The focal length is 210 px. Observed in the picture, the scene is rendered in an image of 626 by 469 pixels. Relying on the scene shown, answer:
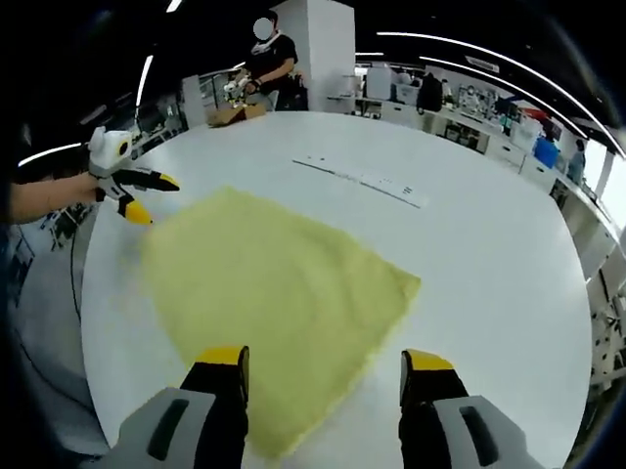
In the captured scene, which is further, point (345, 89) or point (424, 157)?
point (345, 89)

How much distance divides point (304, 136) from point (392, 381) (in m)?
0.66

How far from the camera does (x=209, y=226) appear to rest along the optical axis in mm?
279

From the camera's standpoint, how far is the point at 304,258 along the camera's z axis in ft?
0.74

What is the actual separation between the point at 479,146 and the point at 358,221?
4588 millimetres

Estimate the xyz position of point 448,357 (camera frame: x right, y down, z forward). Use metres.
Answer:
(0.115, 0.093, 0.146)

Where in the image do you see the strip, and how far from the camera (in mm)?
(361, 182), 352 mm

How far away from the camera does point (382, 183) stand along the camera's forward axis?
349 mm

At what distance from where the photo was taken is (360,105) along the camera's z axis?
2157mm

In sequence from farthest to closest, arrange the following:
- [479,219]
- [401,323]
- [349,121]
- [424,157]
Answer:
[349,121]
[424,157]
[479,219]
[401,323]

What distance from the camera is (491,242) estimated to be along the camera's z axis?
0.24 metres

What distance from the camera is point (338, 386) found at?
13.7 cm

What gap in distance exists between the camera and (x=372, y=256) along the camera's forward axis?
22.4cm

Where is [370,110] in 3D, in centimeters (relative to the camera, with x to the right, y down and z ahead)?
(60.3, -179.7, 209.1)

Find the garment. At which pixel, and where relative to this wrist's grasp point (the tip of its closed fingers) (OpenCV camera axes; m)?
(279, 288), offset (-0.053, -0.021, 0.074)

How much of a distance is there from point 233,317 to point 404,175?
388 mm

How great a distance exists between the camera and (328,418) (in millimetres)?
121

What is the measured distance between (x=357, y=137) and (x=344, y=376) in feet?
2.06

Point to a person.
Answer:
[269,59]

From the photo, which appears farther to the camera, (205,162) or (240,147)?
(240,147)
